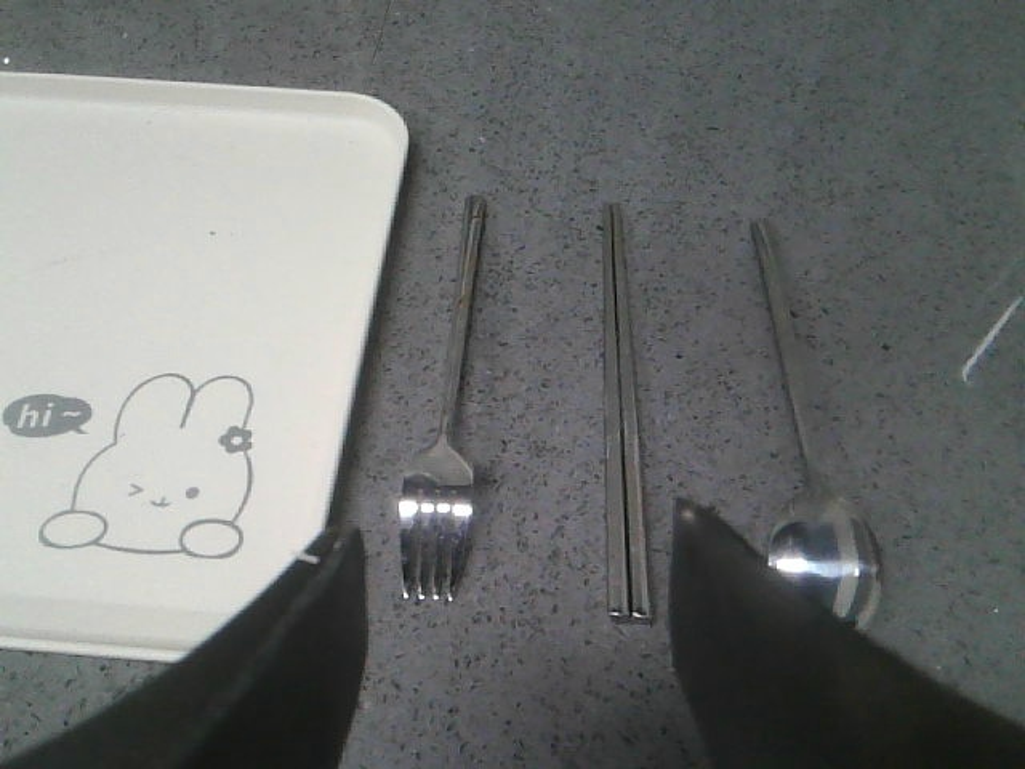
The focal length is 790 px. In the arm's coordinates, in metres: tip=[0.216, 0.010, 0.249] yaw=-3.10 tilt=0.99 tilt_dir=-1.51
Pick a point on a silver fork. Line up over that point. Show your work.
Silver fork: pixel (436, 505)
Spot straight below the gripper: (543, 765)
Offset right in the image ~ -0.034 m
Offset up in the image ~ 0.079 m
Image right, in the arm's axes = (cos(yaw), sin(yaw)) = (cos(-3.10), sin(-3.10)) = (-0.999, -0.042)
Image up, in the arm's axes = (-sin(yaw), cos(yaw)) = (0.042, -0.999)
Move = offset right * image right + offset up * image up = -0.034 * (-0.999, -0.042) + 0.079 * (0.042, -0.999) = (0.037, -0.077) m
Goal = tip + move = (0.216, 0.010) + (0.037, -0.077) = (0.253, -0.067) m
Length of the move = sqrt(0.037**2 + (-0.077)**2) = 0.085 m
Lined up already (within 0.02 m)? 0.085 >= 0.02, so no
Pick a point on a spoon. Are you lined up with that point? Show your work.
Spoon: pixel (824, 545)
Spot straight below the gripper: (543, 765)
Offset right in the image ~ 0.097 m
Offset up in the image ~ 0.066 m
Image right, in the arm's axes = (cos(yaw), sin(yaw)) = (cos(-3.10), sin(-3.10)) = (-0.999, -0.042)
Image up, in the arm's axes = (-sin(yaw), cos(yaw)) = (0.042, -0.999)
Move = offset right * image right + offset up * image up = 0.097 * (-0.999, -0.042) + 0.066 * (0.042, -0.999) = (-0.094, -0.070) m
Goal = tip + move = (0.216, 0.010) + (-0.094, -0.070) = (0.122, -0.060) m
Length of the move = sqrt((-0.094)**2 + (-0.070)**2) = 0.117 m
Lined up (within 0.02 m)? 0.117 >= 0.02, so no
